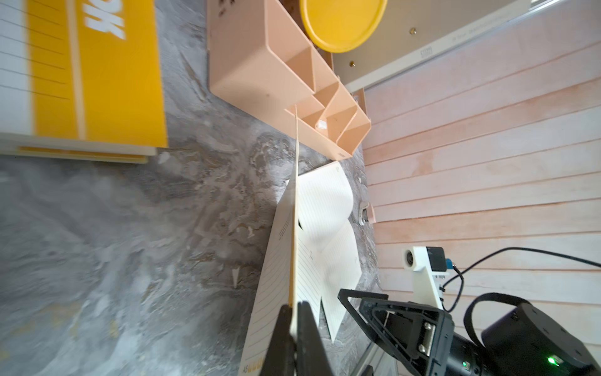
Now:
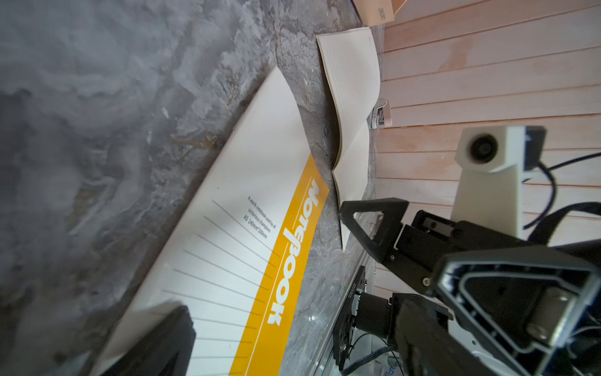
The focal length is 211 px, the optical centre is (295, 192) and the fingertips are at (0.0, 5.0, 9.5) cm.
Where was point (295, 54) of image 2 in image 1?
[268, 198]
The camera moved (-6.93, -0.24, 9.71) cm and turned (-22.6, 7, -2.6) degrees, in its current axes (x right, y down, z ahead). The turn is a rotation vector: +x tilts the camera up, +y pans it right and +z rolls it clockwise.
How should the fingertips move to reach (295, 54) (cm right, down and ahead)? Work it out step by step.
Same point in image 1: (268, 198)
Lens distortion: small
With the camera's turn undone = (268, 198) rotated by (22.6, -7, 2.6) degrees = (240, 108)
Shift in x = 240 - 295 = -55 px
Pixels from centre = 240 - 295 = -55 px
Depth = (focal length * move right - pixels from centre * move ahead) / shift = (211 * (-6.93) - (-55) * 9.71) / (-55) = (-1462.23 - (-534.05)) / (-55) = -928.18 / (-55) = 16.9 cm
Right of the camera ≈ 0.1 cm
Down from the camera ≈ -10.4 cm
Offset = (right, down, depth) - fingertips = (0.1, -10.4, 16.9) - (0.0, 5.0, 9.5) = (0.1, -15.4, 7.4) cm
Would closing now pinch that exact spot? no
